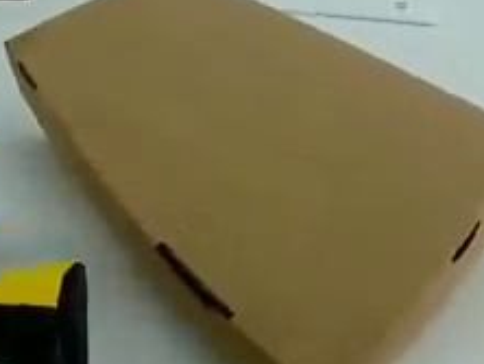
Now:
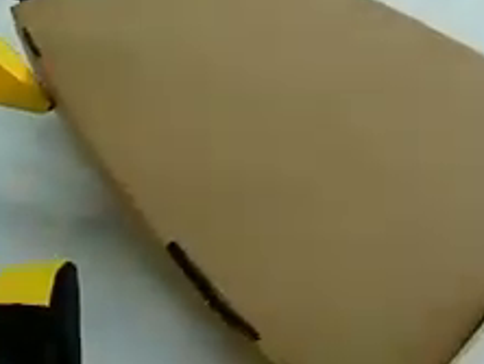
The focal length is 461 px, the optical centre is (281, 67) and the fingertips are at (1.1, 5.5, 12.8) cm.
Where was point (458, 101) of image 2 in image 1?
[402, 122]
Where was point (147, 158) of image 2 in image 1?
[133, 174]
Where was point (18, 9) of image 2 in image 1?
[12, 44]
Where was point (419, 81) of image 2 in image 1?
[368, 107]
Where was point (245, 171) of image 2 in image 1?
[218, 183]
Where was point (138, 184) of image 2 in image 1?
[128, 194]
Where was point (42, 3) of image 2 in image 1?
[35, 39]
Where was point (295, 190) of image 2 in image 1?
[260, 198]
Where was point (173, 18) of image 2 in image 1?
[155, 57]
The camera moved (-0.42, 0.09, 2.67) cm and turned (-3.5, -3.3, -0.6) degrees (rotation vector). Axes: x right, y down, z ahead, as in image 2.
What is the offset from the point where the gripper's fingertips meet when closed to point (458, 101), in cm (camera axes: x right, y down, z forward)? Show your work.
In image 1: (402, 122)
Lens distortion: too large to triangulate
Depth ≈ 17.0 cm
Right of the camera ≈ 6.9 cm
Down from the camera ≈ 1.3 cm
Offset = (right, down, depth) - fingertips = (6.9, 1.3, 17.0) - (1.1, 5.5, 12.8) = (5.8, -4.2, 4.2) cm
Would the fingertips close on that exact spot? no
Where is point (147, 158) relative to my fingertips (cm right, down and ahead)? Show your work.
In image 1: (133, 174)
Lens distortion: too large to triangulate
Depth ≈ 15.8 cm
Right of the camera ≈ -4.8 cm
Down from the camera ≈ 3.2 cm
Offset = (right, down, depth) - fingertips = (-4.8, 3.2, 15.8) - (1.1, 5.5, 12.8) = (-5.9, -2.3, 3.0) cm
Would the fingertips close on that exact spot? no
